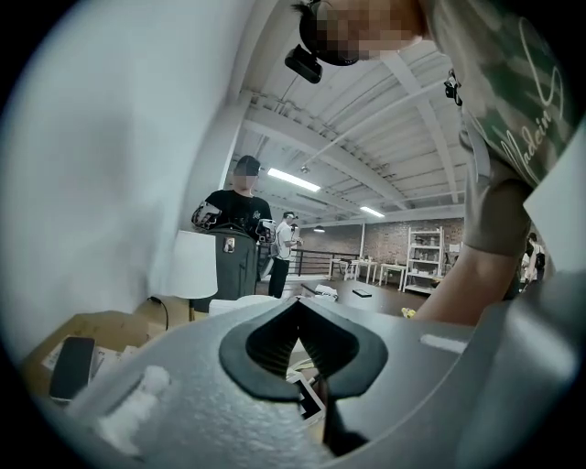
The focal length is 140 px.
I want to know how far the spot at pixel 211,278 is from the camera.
35.2 cm.
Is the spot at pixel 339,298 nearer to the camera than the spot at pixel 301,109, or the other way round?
The spot at pixel 339,298.
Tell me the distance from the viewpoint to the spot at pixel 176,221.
83.1 cm.
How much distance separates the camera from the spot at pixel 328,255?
499.6 cm.
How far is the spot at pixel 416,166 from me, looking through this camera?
214.7 cm.
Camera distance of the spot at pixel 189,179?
94.7 cm.
